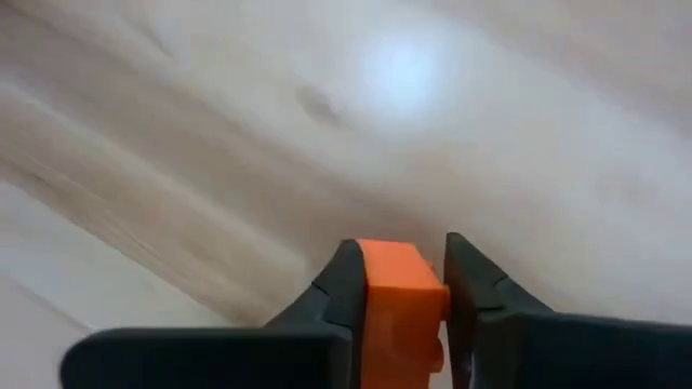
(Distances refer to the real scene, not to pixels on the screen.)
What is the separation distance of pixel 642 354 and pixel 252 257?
138mm

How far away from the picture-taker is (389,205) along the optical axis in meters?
0.14

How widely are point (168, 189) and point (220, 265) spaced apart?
4.1 centimetres

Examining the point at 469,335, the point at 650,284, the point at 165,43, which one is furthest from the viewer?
the point at 165,43

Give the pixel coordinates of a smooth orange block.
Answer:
[399, 292]

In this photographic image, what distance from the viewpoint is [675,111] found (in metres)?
0.12

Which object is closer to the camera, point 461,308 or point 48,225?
point 461,308

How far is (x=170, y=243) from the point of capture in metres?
0.16

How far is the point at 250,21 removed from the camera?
14.2cm

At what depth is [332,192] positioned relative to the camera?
0.470 ft

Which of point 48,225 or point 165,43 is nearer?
point 165,43

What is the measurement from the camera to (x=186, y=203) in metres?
0.16

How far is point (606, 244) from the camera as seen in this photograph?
4.99 inches

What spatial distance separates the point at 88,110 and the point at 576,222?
0.21m

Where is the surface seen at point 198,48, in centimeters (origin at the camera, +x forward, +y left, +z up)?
(14.8, 6.5, 6.3)

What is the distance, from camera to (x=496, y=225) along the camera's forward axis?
5.23 inches

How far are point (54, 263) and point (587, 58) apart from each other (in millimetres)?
250

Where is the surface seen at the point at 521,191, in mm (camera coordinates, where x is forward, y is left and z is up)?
(130, -64, 2)
